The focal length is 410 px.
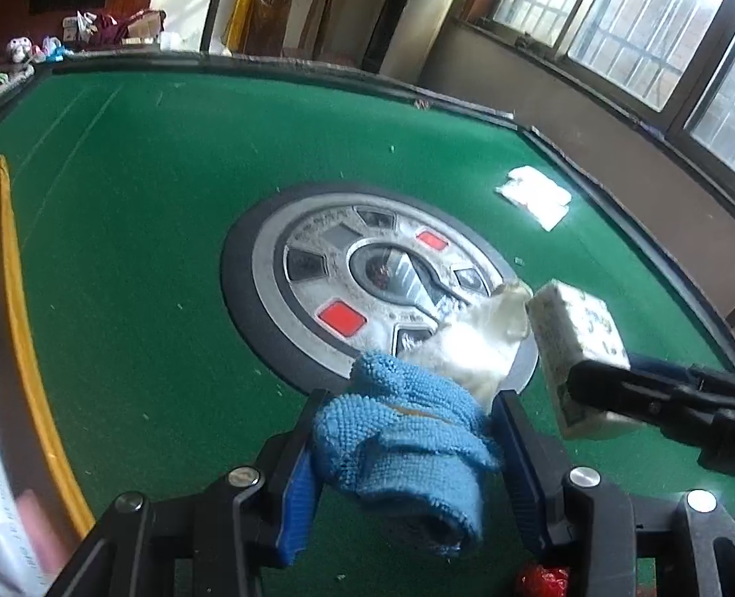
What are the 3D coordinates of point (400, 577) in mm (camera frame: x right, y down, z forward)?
(10, 119, 145)

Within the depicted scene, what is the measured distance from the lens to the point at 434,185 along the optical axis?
40.5cm

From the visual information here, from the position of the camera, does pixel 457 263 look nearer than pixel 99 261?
No

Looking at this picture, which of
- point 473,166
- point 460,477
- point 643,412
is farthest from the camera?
point 473,166

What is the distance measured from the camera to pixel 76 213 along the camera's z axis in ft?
0.761

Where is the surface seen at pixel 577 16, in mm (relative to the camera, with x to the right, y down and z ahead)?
(853, -1204, 1259)

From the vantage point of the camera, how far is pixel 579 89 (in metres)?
1.247

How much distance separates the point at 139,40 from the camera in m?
1.540

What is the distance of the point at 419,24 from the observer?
172.2 cm

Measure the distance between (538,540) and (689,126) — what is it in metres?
1.487

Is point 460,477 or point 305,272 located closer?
point 460,477

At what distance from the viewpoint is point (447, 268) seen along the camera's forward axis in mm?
307

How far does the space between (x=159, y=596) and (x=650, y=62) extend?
5.830 feet

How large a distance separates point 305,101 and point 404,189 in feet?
0.690

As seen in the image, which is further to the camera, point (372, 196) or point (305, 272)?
point (372, 196)

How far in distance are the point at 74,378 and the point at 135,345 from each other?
3.9cm

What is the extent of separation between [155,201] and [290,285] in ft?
0.415

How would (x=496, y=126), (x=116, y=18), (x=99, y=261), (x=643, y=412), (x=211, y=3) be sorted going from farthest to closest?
(x=116, y=18) → (x=211, y=3) → (x=496, y=126) → (x=99, y=261) → (x=643, y=412)

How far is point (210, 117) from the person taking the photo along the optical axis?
0.377 meters

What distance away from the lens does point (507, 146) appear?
1.943 feet

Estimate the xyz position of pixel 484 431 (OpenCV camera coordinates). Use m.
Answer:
(0.032, 0.037, 0.106)

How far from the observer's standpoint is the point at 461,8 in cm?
176.0

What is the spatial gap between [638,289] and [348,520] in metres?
0.415
